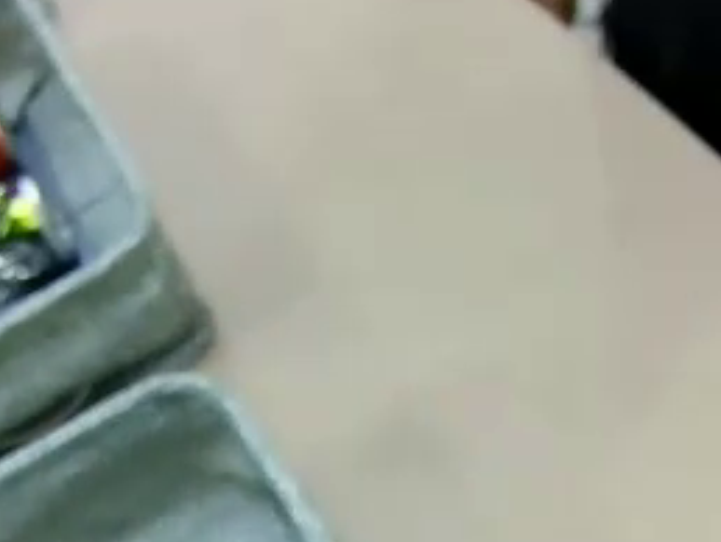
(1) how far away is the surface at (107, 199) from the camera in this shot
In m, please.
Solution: Around 0.595 m.
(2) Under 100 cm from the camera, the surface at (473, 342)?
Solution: Yes.
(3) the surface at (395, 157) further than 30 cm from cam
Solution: Yes.
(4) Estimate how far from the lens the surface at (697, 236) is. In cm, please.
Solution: I'd say 48.0 cm.
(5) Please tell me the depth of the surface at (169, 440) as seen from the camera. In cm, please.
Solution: Approximately 39.7 cm.
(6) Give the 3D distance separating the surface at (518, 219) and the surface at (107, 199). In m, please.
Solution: Roughly 0.242 m in a straight line.
